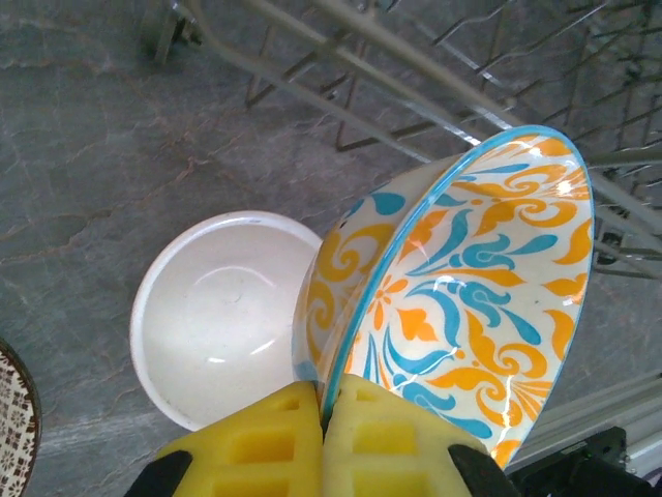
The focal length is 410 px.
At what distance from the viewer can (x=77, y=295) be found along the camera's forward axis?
0.722ft

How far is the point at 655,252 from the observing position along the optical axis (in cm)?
51.8

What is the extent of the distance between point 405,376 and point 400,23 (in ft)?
0.903

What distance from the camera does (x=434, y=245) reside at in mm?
154

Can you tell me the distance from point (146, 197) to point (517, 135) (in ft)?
0.668

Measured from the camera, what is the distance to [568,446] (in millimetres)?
451

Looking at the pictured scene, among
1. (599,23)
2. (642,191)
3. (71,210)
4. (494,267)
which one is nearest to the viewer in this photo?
(494,267)

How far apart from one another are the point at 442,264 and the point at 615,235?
436 mm

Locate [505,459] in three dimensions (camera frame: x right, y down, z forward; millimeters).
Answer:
(64, 75, 144)

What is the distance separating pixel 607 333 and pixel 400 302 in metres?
0.457

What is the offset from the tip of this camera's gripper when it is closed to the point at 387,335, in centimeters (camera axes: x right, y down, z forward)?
(2.2, -0.2, 6.2)

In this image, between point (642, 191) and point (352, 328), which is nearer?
point (352, 328)

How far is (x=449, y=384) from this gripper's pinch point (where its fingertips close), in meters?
0.083

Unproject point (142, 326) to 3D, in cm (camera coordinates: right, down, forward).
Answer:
(-8.6, 3.6, 18.9)

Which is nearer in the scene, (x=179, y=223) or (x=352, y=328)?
(x=352, y=328)

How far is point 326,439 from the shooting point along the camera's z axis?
0.218ft

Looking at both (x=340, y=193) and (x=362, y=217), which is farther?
(x=340, y=193)

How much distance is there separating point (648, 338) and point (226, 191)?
581 mm

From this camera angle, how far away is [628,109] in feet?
1.554

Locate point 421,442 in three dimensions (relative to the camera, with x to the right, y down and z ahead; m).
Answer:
(0.016, 0.031, 0.066)

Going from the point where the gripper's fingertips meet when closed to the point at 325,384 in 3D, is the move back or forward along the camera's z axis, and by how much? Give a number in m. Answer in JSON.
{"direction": "back", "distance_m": 0.018}

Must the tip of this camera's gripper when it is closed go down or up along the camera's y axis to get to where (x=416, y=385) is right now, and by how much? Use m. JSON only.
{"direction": "down", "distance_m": 0.019}

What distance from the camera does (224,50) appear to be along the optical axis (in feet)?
0.825

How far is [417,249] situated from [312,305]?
0.073 metres

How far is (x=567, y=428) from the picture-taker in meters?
0.451

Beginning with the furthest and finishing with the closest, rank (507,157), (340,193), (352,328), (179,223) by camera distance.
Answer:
1. (340,193)
2. (179,223)
3. (507,157)
4. (352,328)

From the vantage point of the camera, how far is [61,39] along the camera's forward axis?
0.692 ft
